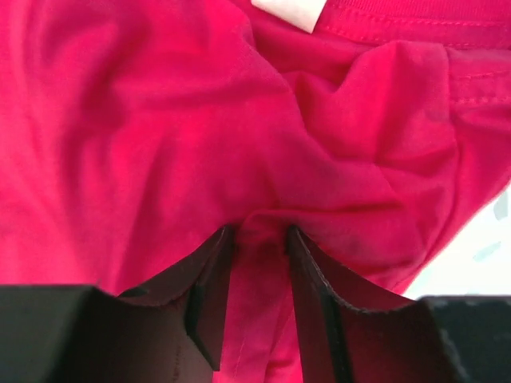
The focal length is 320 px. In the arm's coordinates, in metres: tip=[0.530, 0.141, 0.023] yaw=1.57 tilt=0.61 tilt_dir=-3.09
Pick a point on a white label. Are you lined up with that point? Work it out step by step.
White label: pixel (302, 13)
Spot straight below the gripper: (258, 234)
Gap right in the image: about 0.018 m
Gap up in the image: about 0.092 m
Image right, in the arm's axes = (cos(yaw), sin(yaw)) = (cos(1.57), sin(1.57)) = (0.001, 1.000)
Image up, in the arm's axes = (-sin(yaw), cos(yaw)) = (-1.000, 0.001)
Move = gap right * image right + gap up * image up = 0.018 * (0.001, 1.000) + 0.092 * (-1.000, 0.001) = (-0.092, 0.018) m
Target = tip + move = (0.530, 0.141) + (-0.092, 0.018) = (0.438, 0.159) m
Distance to move = sqrt((-0.092)^2 + 0.018^2) = 0.094 m
Lined up (within 0.02 m)? 0.094 >= 0.02, so no
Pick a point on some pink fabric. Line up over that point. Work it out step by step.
Pink fabric: pixel (162, 121)
Spot straight below the gripper: (258, 234)
Gap right in the image: about -0.038 m
Gap up in the image: about 0.053 m
Image right, in the arm's axes = (cos(yaw), sin(yaw)) = (cos(1.57), sin(1.57)) = (0.001, 1.000)
Image up, in the arm's axes = (-sin(yaw), cos(yaw)) = (-1.000, 0.001)
Move = gap right * image right + gap up * image up = -0.038 * (0.001, 1.000) + 0.053 * (-1.000, 0.001) = (-0.053, -0.038) m
Target = tip + move = (0.530, 0.141) + (-0.053, -0.038) = (0.477, 0.103) m
Distance to move = sqrt((-0.053)^2 + (-0.038)^2) = 0.065 m
Lined up to begin with (within 0.02 m)? 0.065 >= 0.02, so no
